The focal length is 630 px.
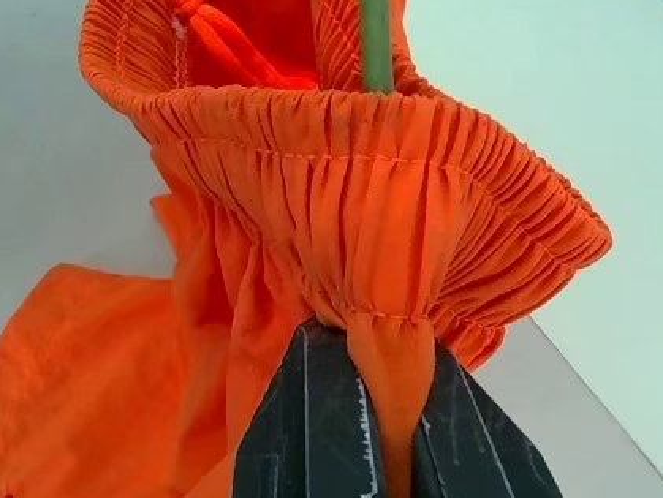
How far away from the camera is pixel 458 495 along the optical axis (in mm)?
59

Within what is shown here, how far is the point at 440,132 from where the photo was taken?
7.3cm

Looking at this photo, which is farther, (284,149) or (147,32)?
(147,32)

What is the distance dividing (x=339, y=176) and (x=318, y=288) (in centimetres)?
1.5

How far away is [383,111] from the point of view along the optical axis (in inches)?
2.84

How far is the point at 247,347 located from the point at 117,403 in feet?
0.492

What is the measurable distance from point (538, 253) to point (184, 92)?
5.5cm

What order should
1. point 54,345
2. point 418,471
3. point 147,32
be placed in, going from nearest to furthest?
point 418,471 → point 147,32 → point 54,345

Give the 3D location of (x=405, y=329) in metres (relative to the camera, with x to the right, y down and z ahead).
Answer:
(0.009, 0.010, 0.073)

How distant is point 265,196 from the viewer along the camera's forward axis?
82 mm

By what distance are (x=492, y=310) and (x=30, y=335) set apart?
24.4 centimetres

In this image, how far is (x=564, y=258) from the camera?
93 millimetres

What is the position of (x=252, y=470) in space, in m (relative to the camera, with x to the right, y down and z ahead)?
(-0.008, 0.023, 0.062)

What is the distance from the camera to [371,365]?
0.070m

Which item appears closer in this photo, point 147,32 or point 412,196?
point 412,196

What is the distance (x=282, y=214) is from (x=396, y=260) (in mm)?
17

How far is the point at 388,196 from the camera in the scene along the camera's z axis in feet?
0.240

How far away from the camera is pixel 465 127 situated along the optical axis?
73mm

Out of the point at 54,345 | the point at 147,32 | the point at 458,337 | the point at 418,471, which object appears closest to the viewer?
the point at 418,471

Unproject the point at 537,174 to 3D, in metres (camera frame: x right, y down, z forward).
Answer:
(0.026, -0.009, 0.081)

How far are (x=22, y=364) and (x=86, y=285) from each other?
0.047m

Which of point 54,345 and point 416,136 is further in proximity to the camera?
point 54,345

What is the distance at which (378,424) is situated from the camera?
0.067 meters
